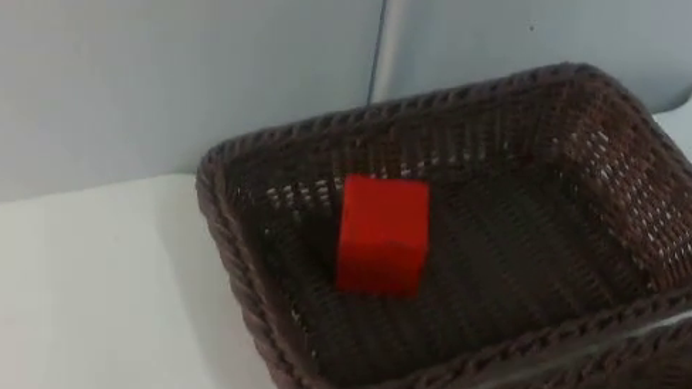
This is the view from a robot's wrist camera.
[request] For a two-finger grasp, how wide is the red cube at (382, 250), in cm? Format: JSON
[reply] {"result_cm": 4.8}
